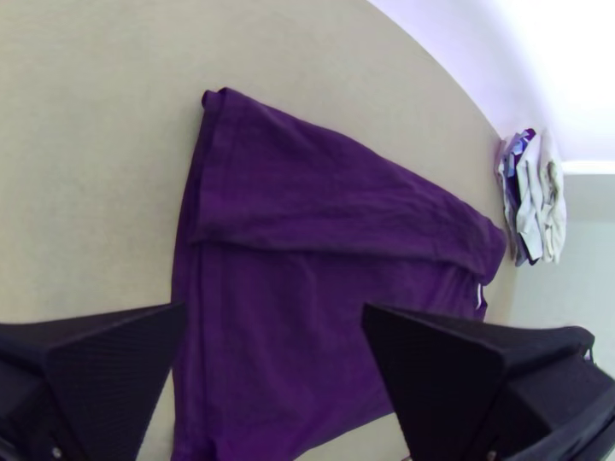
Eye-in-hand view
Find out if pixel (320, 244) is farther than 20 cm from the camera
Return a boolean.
true
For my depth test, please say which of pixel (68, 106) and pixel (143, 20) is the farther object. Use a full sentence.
Of pixel (68, 106) and pixel (143, 20), the one with the larger depth is pixel (143, 20).
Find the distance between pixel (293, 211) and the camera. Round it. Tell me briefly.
The depth of pixel (293, 211) is 25 cm.
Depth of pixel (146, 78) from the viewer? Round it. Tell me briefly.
The photo places pixel (146, 78) at a depth of 19 cm.
